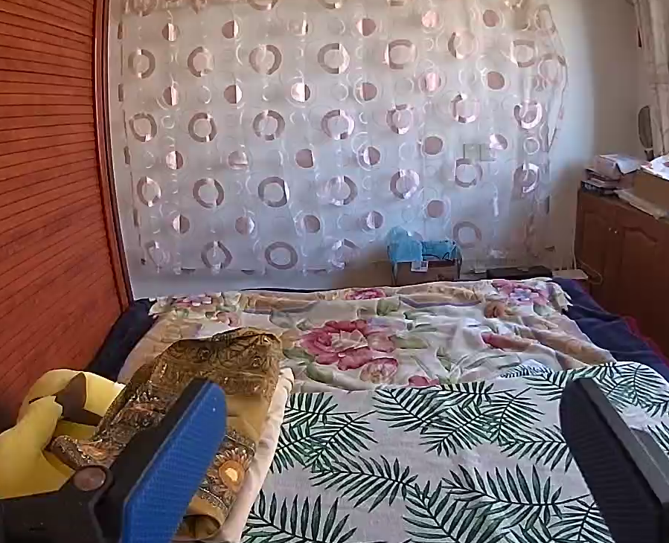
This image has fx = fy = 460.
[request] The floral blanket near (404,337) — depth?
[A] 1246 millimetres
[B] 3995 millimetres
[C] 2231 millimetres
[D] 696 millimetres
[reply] A
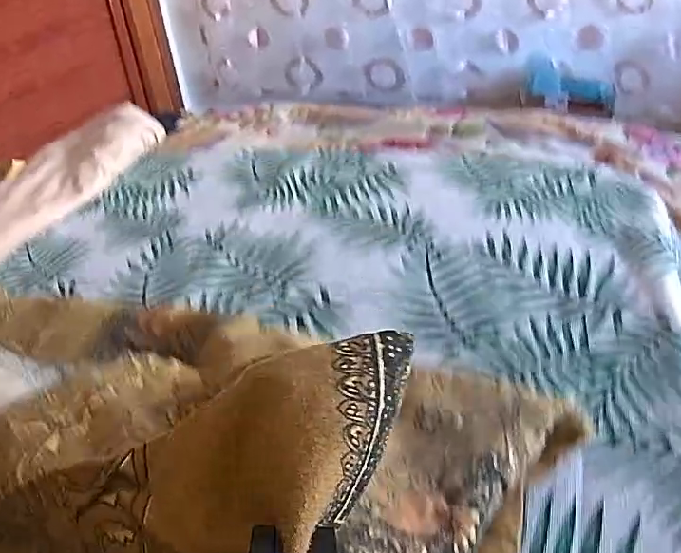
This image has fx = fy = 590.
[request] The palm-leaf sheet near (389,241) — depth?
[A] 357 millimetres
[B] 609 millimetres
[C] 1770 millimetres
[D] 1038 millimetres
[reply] A
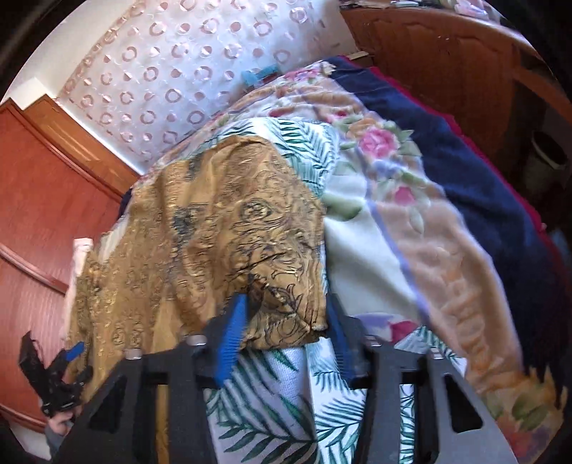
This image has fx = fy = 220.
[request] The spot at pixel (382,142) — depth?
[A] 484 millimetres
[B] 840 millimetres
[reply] A
